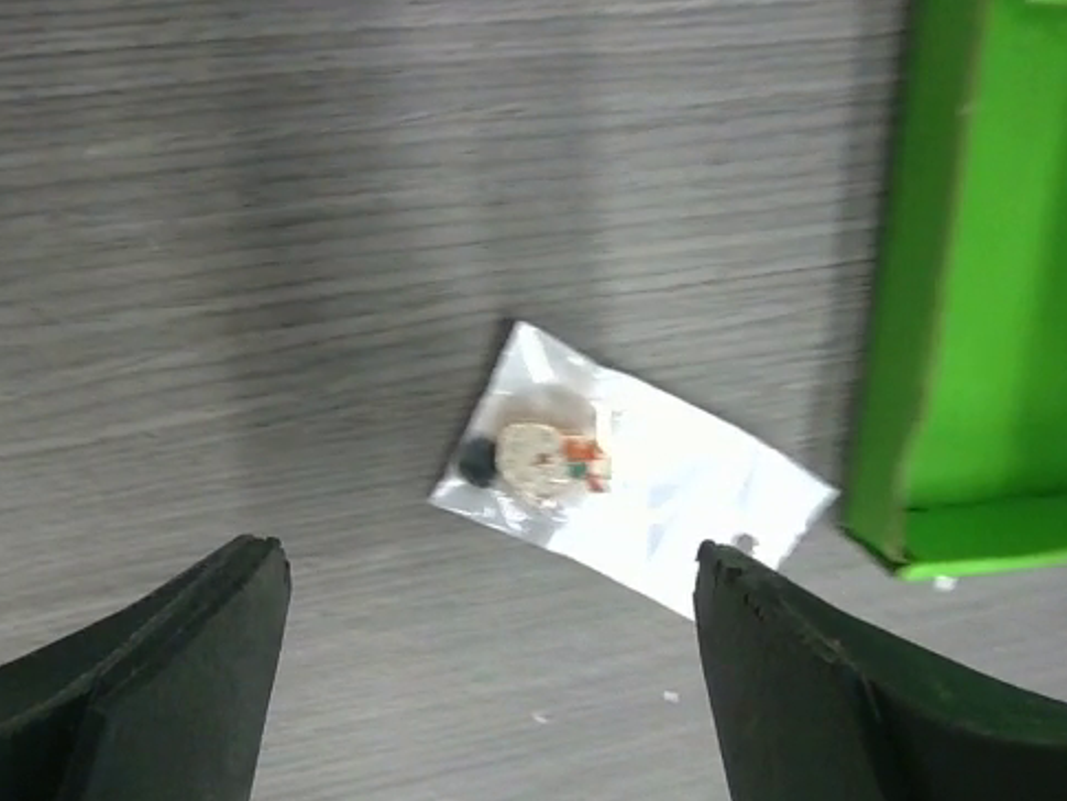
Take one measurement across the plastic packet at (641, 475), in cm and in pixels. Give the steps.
Physical span ≈ 4.3 cm
Endpoints: (596, 569), (679, 399)
Span in pixels = √((679 − 596)² + (569 − 399)²) = 189 px
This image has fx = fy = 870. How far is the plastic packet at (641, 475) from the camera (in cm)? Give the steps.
Distance = focal length × physical span / span in pixels = 870 × 4.3 / 189 = 19.8 cm
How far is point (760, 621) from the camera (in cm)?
11.1
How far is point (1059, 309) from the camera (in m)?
0.208
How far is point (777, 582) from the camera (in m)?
0.119
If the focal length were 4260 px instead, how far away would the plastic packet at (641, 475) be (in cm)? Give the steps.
Distance = focal length × physical span / span in pixels = 4260 × 4.3 / 189 = 96.9 cm
